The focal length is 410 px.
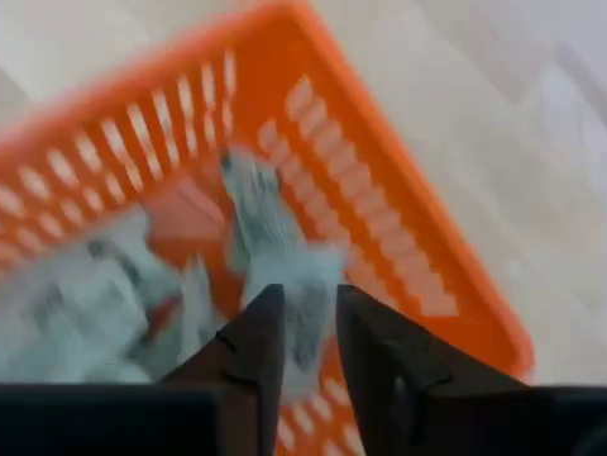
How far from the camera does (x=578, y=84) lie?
0.683 ft

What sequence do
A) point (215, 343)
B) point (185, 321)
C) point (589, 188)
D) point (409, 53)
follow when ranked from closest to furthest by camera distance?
point (215, 343) → point (185, 321) → point (409, 53) → point (589, 188)

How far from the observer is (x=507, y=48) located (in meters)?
0.198

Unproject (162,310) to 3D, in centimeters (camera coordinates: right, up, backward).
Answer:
(-4.7, -2.7, -13.1)

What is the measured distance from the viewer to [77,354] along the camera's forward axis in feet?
0.381

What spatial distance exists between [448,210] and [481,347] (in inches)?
2.99

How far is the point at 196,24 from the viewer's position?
155 mm

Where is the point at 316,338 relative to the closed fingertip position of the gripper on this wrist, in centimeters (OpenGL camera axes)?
(0.3, -1.9, -3.2)

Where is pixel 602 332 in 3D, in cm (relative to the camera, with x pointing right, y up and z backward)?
(13.5, -4.7, -19.7)

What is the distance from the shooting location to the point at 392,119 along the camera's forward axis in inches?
6.94

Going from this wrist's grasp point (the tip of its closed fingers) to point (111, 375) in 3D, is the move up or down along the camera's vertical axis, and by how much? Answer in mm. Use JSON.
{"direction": "down", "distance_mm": 25}

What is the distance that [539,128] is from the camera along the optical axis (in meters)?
0.198

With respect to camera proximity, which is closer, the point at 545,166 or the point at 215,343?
the point at 215,343

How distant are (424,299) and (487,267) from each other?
72 millimetres

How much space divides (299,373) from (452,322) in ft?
0.174

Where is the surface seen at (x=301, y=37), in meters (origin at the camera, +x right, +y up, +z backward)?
(-0.001, 0.047, -0.102)

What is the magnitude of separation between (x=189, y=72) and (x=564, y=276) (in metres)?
0.183

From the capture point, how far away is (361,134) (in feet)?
0.354

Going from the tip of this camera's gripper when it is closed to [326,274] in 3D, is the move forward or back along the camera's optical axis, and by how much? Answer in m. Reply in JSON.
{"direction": "forward", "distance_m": 0.031}

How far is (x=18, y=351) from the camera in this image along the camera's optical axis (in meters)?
0.113

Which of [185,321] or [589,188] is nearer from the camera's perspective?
[185,321]

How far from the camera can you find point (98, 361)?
11.8cm

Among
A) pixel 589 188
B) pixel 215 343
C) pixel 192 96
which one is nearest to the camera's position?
pixel 215 343

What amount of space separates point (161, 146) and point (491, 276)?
0.145 m

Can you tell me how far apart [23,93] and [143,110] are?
0.232 ft

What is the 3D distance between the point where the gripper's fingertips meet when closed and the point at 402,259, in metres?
0.032
